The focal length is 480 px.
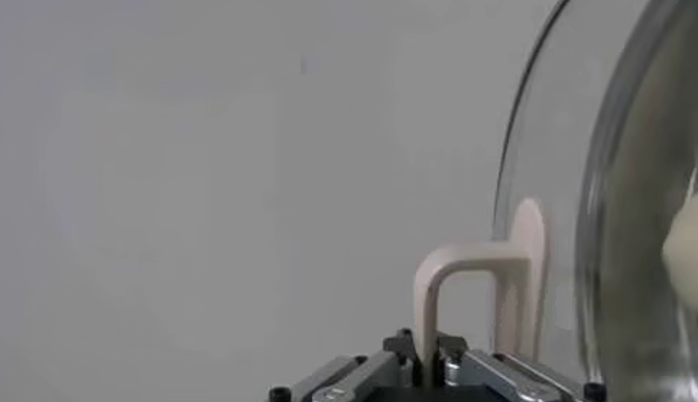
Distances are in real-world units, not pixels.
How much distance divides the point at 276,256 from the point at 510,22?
1.140ft

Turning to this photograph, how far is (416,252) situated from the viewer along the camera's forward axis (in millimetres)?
512

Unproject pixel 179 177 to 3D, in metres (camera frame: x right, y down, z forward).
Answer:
(-0.186, -0.025, 0.550)

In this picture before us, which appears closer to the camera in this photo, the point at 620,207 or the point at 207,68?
the point at 620,207

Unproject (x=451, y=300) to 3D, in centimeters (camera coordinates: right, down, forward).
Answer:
(11.4, 11.0, 51.4)

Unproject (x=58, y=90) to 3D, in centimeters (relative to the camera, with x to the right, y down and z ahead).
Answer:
(-31.9, -12.1, 56.6)

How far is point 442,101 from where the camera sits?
1.606 ft

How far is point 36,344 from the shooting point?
0.586 m

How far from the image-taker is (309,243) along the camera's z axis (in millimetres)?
527

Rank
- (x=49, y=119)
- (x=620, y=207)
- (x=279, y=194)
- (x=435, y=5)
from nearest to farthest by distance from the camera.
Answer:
(x=620, y=207), (x=435, y=5), (x=279, y=194), (x=49, y=119)

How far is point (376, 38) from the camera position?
49.2 centimetres

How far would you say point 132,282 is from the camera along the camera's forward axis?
570 mm

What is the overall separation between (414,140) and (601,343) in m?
0.275

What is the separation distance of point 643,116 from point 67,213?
23.12 inches

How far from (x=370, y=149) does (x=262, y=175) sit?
122mm

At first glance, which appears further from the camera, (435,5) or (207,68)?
(207,68)

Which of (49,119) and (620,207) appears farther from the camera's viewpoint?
(49,119)

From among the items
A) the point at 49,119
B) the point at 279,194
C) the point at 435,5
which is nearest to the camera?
the point at 435,5

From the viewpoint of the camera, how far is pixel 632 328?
29.6 cm

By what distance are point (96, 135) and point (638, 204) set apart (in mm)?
547

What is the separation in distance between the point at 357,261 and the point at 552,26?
0.316 meters

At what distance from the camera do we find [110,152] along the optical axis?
0.562 meters

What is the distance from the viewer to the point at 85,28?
0.552m
